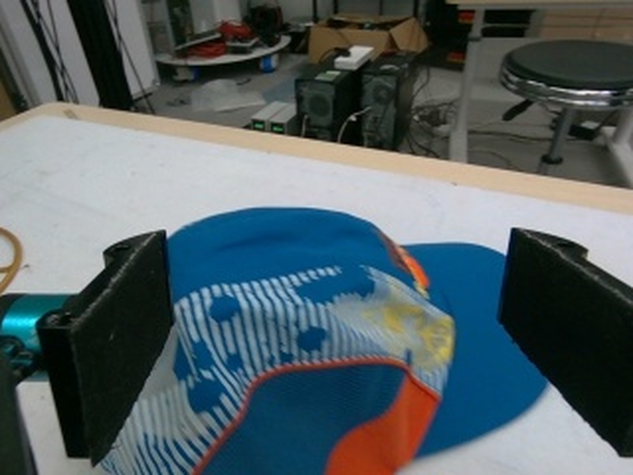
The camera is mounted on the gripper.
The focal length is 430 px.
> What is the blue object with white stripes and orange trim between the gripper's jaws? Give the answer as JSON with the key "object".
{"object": "cap"}
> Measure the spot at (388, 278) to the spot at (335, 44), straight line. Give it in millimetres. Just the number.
2657
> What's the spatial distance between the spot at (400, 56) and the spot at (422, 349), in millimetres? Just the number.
1868
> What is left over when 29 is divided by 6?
Dividing 29 by 6 leaves a remainder of 5.
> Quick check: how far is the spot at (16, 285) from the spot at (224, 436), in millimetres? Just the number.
269
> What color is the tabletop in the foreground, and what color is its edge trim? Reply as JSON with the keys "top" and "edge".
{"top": "white", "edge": "light tan"}
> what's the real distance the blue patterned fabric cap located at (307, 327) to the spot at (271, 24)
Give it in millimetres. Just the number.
3353
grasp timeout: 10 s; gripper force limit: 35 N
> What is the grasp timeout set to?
10 seconds
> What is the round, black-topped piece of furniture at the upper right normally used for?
It is normally used for sitting on.
